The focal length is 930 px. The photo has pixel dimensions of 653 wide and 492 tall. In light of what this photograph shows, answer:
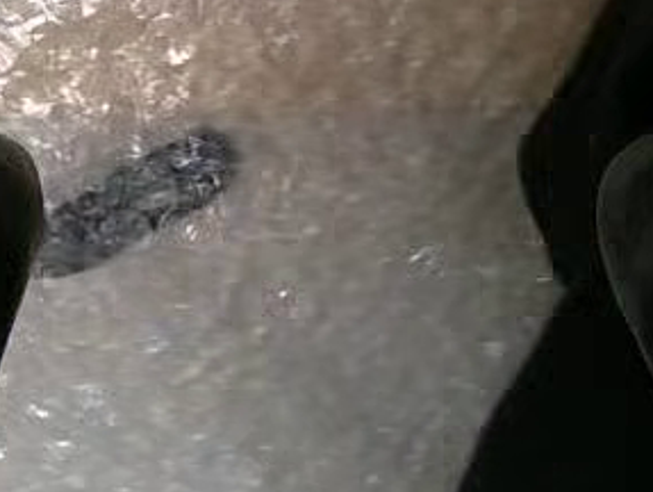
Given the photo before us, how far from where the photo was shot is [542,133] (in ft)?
0.526

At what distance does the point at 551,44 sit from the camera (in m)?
0.151

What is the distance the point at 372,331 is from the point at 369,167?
0.038m

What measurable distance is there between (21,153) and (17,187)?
0.033ft

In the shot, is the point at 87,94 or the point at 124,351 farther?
the point at 124,351

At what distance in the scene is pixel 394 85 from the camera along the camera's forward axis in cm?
15.3

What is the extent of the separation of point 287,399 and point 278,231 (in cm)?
4.3

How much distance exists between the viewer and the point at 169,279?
0.562 feet

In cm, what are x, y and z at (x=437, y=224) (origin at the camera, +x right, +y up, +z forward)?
(2.0, 0.4, 17.0)

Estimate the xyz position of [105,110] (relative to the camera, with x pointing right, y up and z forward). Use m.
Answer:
(-0.037, 0.022, 0.151)

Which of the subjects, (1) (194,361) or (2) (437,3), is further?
(1) (194,361)

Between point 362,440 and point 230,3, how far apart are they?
101mm

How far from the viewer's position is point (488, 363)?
19.3 cm

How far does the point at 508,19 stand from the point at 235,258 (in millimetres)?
64

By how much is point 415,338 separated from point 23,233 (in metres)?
0.101

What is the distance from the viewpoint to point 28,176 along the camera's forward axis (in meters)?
0.103

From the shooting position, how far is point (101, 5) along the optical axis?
0.141 meters

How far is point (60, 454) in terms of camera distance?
19.5 centimetres

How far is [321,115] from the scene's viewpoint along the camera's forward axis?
0.506 ft

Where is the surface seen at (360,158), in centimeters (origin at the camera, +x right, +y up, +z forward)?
(0.6, 1.5, 16.0)
